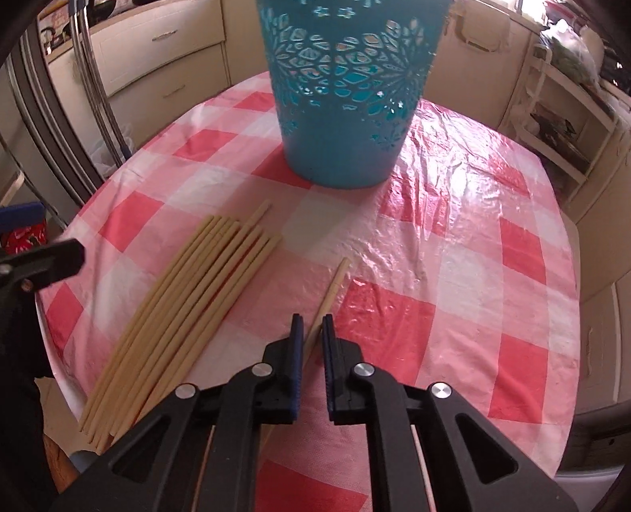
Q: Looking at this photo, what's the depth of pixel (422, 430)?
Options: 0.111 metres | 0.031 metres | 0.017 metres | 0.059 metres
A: 0.059 metres
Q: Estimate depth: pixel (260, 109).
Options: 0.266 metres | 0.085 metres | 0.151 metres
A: 0.266 metres
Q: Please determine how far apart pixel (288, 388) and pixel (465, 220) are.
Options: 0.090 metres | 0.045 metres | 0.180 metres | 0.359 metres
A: 0.180 metres
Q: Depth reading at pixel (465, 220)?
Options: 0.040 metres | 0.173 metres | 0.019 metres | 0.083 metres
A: 0.173 metres
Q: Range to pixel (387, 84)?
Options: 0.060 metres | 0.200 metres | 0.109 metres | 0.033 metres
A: 0.109 metres
